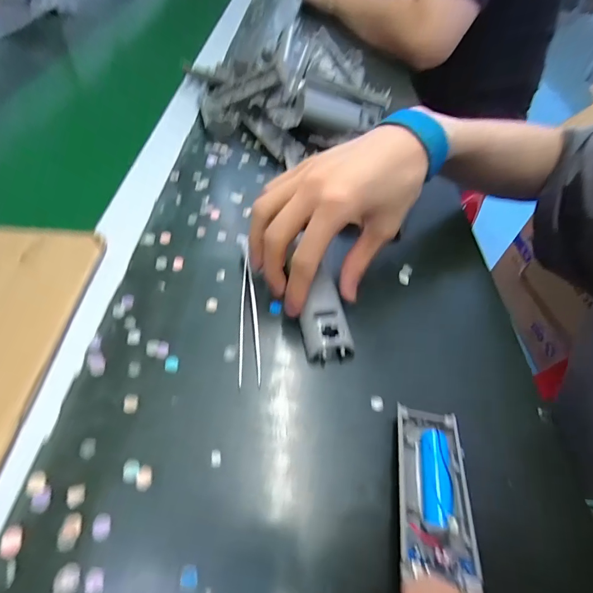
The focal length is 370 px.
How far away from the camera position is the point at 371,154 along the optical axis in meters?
0.24

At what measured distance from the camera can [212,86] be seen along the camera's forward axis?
47.3 cm

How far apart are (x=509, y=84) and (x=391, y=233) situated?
77.7 cm

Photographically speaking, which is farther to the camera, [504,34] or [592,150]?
[504,34]

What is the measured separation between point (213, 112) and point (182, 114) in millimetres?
120

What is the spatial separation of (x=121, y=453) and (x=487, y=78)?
886 mm

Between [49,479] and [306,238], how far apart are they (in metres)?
0.19

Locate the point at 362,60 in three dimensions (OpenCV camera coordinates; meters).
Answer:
(0.101, -0.363, 0.568)

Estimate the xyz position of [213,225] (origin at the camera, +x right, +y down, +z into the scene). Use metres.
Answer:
(-0.074, -0.063, 0.329)

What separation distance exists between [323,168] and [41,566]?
256 mm

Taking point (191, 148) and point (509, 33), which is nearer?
point (191, 148)

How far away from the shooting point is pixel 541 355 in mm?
1126

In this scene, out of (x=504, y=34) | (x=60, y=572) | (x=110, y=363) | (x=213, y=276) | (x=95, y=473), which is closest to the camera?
(x=60, y=572)

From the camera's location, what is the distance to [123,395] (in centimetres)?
22.4

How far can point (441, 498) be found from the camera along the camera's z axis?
0.18m

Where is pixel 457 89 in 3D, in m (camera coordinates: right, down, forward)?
(0.313, -0.403, 0.719)

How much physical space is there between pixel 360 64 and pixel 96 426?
60.0 centimetres

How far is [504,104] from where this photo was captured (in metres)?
0.83

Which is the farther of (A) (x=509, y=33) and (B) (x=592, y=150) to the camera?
(A) (x=509, y=33)

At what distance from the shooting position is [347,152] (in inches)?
9.82

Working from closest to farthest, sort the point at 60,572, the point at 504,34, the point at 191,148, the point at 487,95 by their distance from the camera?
1. the point at 60,572
2. the point at 191,148
3. the point at 504,34
4. the point at 487,95

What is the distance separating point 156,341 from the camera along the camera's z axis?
0.25 meters

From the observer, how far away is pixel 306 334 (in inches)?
10.04
